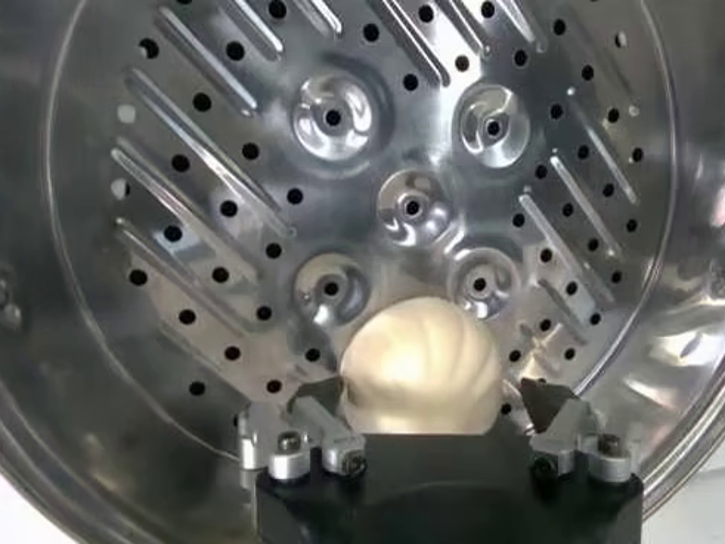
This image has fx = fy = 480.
How far is point (417, 136) from where the picture was taken?
=> about 205 mm
How far is point (700, 135) from where the picture was taken?
=> about 216 mm
How far is the bun seen at (433, 402) from where the picture was taken?
=> about 216 mm
How far is point (492, 46) from where the picture was taken?
=> about 203 mm
How far is point (47, 343) from where the picture was taken?
=> about 172 mm
How far is point (213, 136) from where the picture was taken?
=> about 191 mm
how far away is point (700, 135) from the bun seen at (433, 402)
=> about 181 mm
